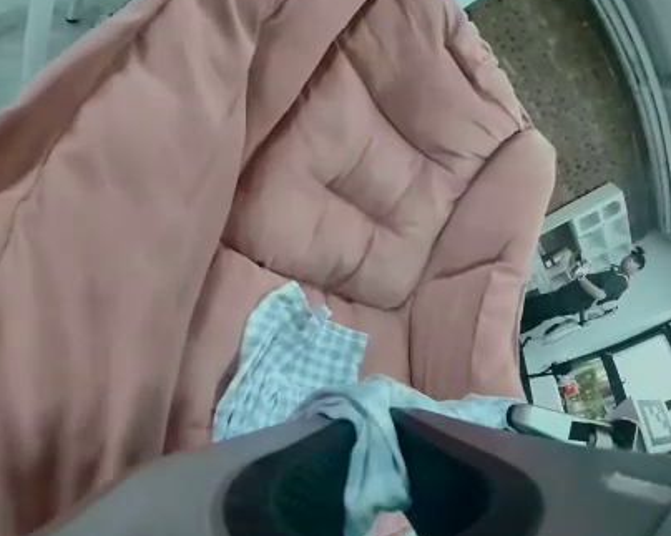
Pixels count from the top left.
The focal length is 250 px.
If I'm looking through this camera, how far away is point (504,155)? Tell me briefly.
Maybe 0.431 m.
From the camera, how far is point (291,369)? Answer in a sentence.
Point (291,369) sits about 0.305 m away.
Less than 0.7 m between the lens and point (464,382)?
yes
Give the 3D distance separating point (590,254) and point (504,155). Tell me briefly.
Somewhere around 3.281 m.
